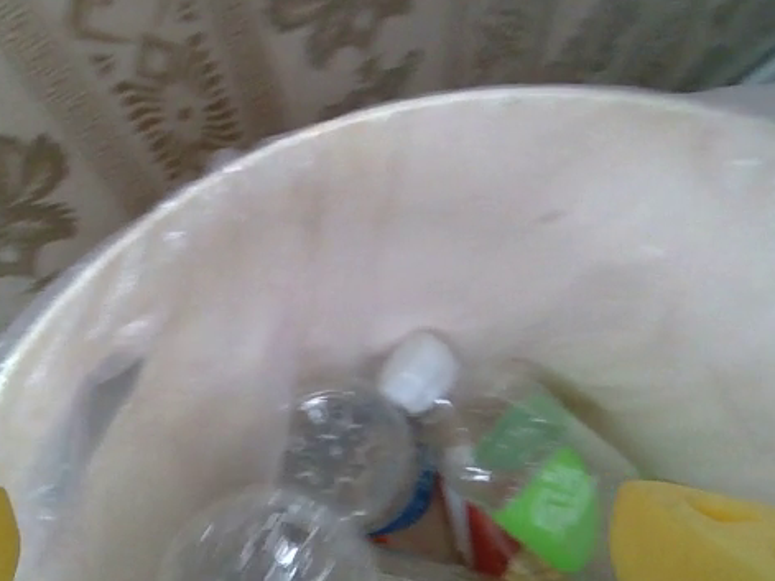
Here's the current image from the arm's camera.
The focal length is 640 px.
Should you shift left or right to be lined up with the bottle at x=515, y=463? Right.
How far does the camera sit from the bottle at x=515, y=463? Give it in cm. 26.1cm.
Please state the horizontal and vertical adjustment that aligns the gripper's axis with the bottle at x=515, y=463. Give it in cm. 8.6cm to the right; 11.0cm down.
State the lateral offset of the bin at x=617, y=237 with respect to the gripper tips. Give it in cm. 9.4cm to the right.
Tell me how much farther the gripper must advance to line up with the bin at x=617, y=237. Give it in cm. 10.9cm.
